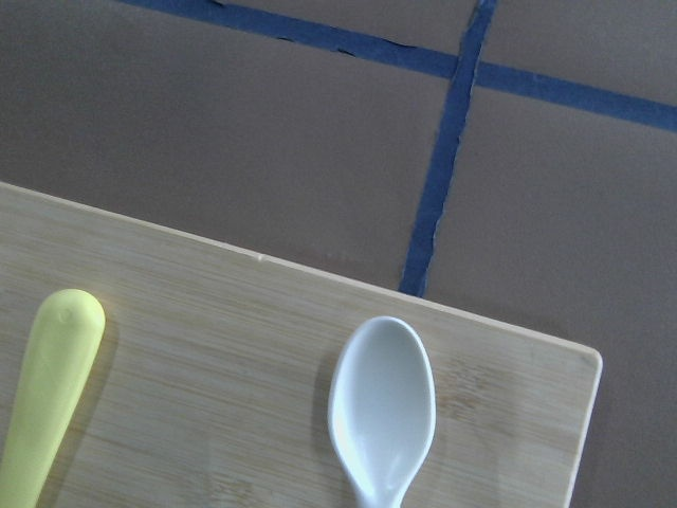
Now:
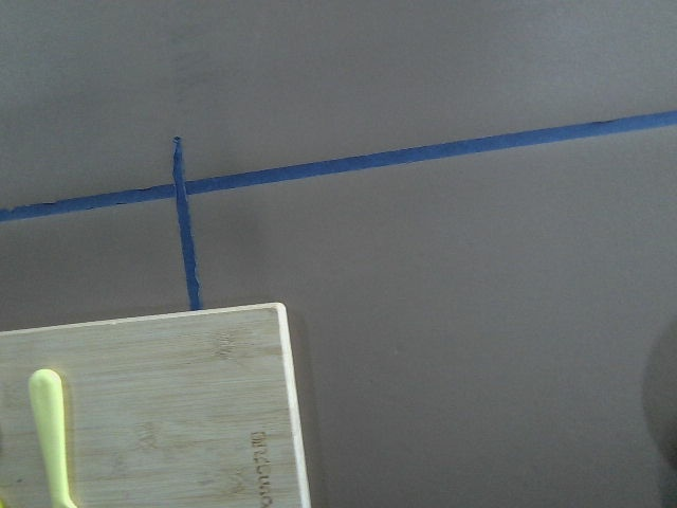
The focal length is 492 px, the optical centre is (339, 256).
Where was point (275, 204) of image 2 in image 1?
[630, 166]
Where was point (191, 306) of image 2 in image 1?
[405, 285]
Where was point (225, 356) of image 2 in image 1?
[459, 412]
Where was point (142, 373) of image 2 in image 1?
[276, 377]
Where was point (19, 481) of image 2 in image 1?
out of view
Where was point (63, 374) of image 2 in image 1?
[114, 315]
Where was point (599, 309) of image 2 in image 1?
out of view
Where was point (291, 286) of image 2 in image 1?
[608, 325]
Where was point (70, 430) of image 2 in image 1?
[81, 433]
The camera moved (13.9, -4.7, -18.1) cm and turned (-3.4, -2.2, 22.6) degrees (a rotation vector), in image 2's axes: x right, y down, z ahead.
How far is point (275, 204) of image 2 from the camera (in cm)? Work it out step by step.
Match in image 1: (630, 166)
Lens distortion: small
Corrected for the turn = (630, 166) rotated by (3.4, 2.2, -22.6) degrees = (596, 20)
Shift in x = 596 - 275 = 321 px
Pixels from centre = 596 - 339 = 257 px
Depth = (focal length · move right - pixels from centre · move ahead) / shift = (492 · 13.9 - 257 · (-18.1)) / 321 = (6838.8 - (-4651.7)) / 321 = 11490.5 / 321 = 35.8 cm
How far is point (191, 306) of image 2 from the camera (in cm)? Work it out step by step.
Match in image 1: (405, 285)
Lens distortion: small
Corrected for the turn = (405, 285) rotated by (3.4, 2.2, -22.6) degrees = (424, 225)
Shift in x = 424 - 191 = 233 px
Pixels from centre = 424 - 339 = 85 px
Depth = (focal length · move right - pixels from centre · move ahead) / shift = (492 · 13.9 - 85 · (-18.1)) / 233 = (6838.8 - (-1538.5)) / 233 = 8377.3 / 233 = 36.0 cm
